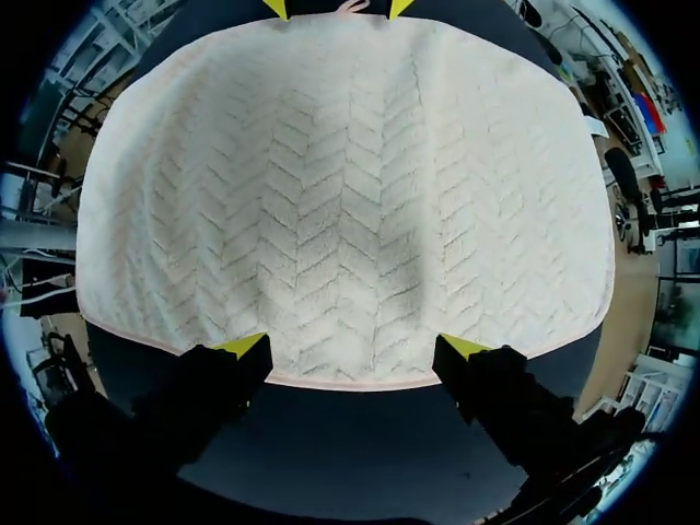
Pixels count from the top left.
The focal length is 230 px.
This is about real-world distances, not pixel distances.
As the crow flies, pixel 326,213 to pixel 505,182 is 13.9cm.
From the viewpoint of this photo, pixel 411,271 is 13.9cm away.
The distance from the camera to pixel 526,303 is 14.1cm.
